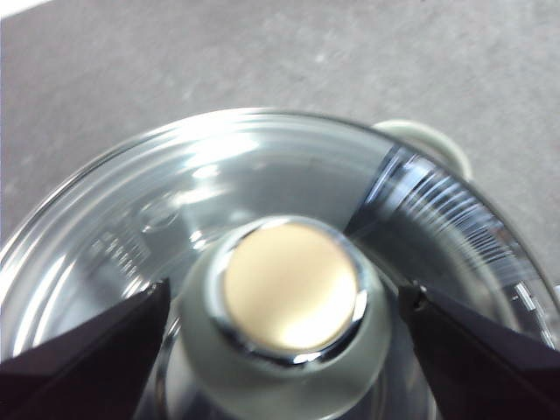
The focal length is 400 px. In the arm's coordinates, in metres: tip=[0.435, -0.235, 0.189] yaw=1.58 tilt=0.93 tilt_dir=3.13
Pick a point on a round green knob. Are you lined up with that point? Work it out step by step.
Round green knob: pixel (289, 302)
Where the gripper would land if it went straight down: (286, 290)
Offset right in the image ≈ 0.000 m
Offset up in the image ≈ -0.011 m
Image right, in the arm's axes = (cos(yaw), sin(yaw)) = (cos(1.58), sin(1.58)) = (-0.009, 1.000)
Image up, in the arm's axes = (-sin(yaw), cos(yaw)) = (-1.000, -0.009)
Move = offset right × image right + offset up × image up = 0.000 × (-0.009, 1.000) + (-0.011) × (-1.000, -0.009) = (0.011, 0.000) m
Target = tip + move = (0.435, -0.235) + (0.011, 0.000) = (0.446, -0.235) m
Length of the move = √(0.011² + 0.000²) = 0.011 m
Lined up (within 0.02 m)? 0.011 < 0.02, so yes
